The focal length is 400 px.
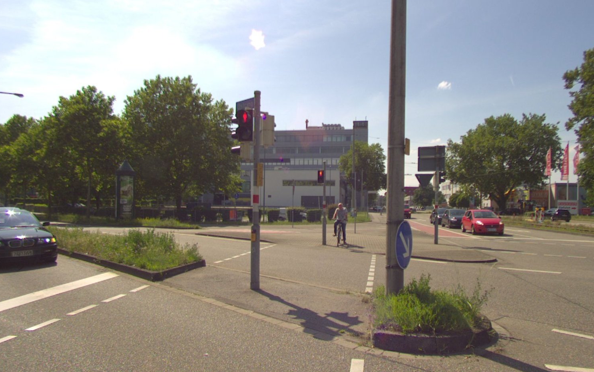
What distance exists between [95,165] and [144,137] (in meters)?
6.54

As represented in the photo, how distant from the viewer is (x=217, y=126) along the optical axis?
4559cm

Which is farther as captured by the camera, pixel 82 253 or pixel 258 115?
pixel 82 253

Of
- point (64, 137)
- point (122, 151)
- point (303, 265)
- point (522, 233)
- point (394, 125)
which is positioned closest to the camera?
point (394, 125)

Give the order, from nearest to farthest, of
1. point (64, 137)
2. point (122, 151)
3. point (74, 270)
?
point (74, 270), point (64, 137), point (122, 151)

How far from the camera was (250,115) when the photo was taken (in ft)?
22.5

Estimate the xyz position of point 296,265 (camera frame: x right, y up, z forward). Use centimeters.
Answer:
(-1, -205, 1051)

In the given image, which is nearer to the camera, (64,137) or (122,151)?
(64,137)

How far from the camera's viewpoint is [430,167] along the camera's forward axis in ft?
59.9

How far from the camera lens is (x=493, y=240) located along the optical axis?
19.3 m

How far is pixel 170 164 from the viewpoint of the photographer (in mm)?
41231

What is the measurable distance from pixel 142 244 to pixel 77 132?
32.3m

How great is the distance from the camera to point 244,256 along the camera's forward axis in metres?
12.3

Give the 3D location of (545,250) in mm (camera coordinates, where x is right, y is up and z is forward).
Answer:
(9199, -2343, 14712)

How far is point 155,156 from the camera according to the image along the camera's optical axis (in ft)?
134

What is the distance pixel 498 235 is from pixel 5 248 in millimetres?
23159

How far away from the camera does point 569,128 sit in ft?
192

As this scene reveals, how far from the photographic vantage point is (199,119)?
4371cm

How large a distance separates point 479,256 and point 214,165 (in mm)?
34462

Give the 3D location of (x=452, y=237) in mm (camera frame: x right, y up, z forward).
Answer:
(8567, -2765, 21954)

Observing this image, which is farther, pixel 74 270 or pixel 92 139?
pixel 92 139

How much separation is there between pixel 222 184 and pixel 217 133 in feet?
17.9

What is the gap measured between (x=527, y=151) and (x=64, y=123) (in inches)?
3148
